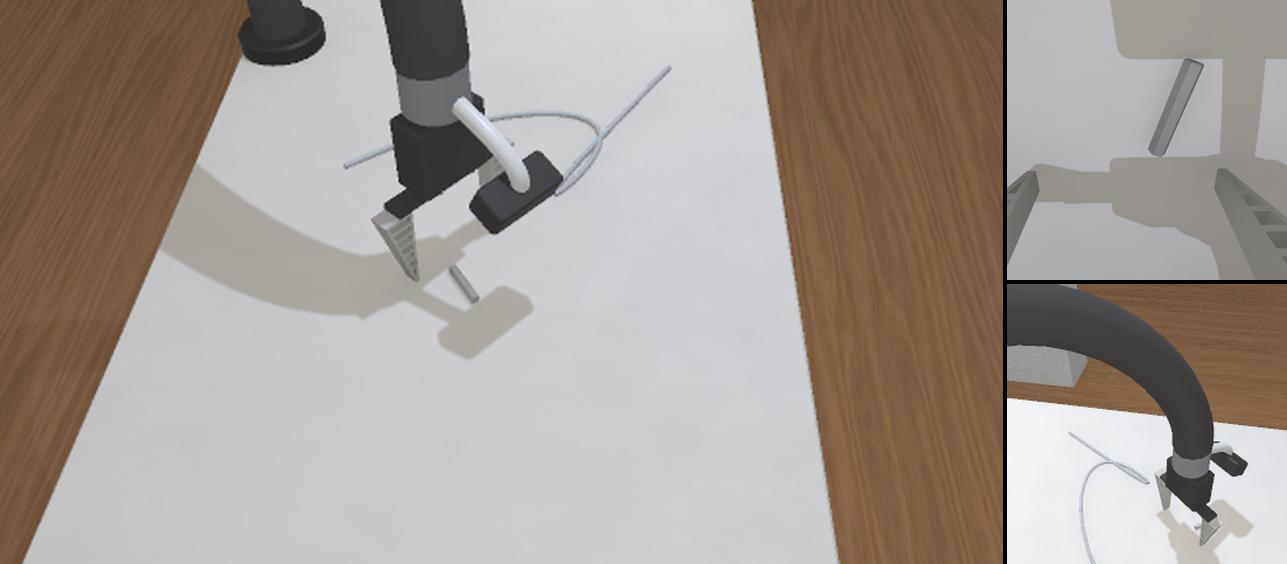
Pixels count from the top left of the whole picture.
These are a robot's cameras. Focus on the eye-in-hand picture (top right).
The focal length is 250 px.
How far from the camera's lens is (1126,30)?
93 mm

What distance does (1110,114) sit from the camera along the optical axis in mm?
109

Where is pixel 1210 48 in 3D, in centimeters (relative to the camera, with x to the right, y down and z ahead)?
(2.5, -3.5, 9.9)

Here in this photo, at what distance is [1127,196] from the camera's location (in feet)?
0.436

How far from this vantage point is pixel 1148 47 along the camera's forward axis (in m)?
0.097

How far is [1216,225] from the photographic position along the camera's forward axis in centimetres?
14.8

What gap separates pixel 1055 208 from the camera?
13.4cm

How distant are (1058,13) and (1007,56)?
1.05 inches

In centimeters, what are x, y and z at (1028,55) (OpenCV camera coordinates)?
(-4.6, -3.3, 9.4)

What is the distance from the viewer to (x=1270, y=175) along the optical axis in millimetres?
132

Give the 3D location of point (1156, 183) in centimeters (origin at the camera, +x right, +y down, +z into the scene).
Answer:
(0.5, 2.2, 13.0)

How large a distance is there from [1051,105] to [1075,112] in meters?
0.011

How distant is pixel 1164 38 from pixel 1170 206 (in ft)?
0.282

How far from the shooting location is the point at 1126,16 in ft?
0.297

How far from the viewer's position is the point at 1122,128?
0.370ft

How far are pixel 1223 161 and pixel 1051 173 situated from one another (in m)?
0.085
